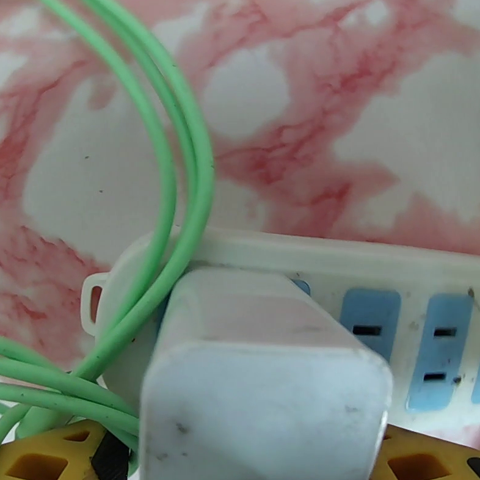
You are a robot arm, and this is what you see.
Query: If x-coordinates increased from the right edge toward the left edge, would the white plug have a lower x-coordinate than the power strip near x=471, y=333?
Result: No.
Query: A laser rangefinder at the camera fires one pulse that strikes both the white plug and the power strip. Does the reflection off the white plug come back later?
Result: No.
Query: Which way, right or left in the camera's view, would the white plug move if kicked on the side turned toward the power strip?
Result: Left.
